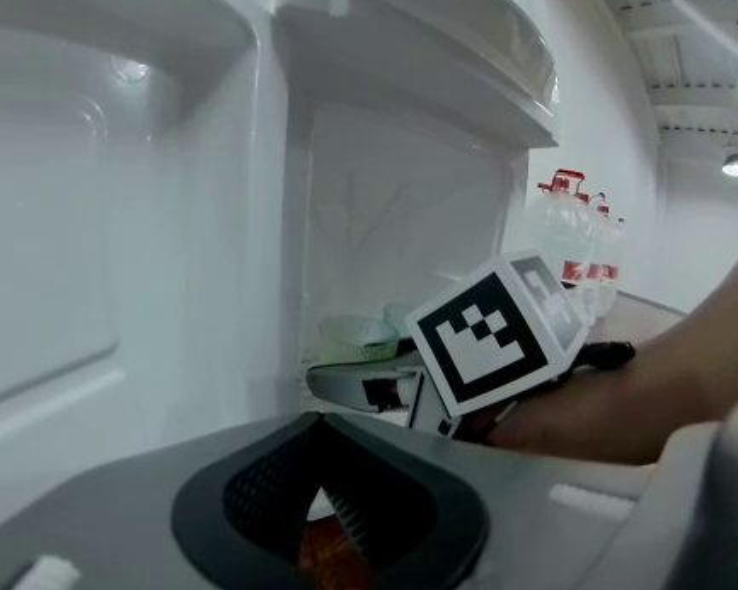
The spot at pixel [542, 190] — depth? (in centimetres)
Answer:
about 88.4 cm
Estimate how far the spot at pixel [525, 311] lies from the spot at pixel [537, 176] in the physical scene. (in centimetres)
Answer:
about 117.9 cm
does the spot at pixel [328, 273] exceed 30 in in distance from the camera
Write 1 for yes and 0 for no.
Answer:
0
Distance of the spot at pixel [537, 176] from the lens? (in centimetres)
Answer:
about 96.3 cm
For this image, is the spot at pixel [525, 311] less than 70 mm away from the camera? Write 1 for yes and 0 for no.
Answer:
0
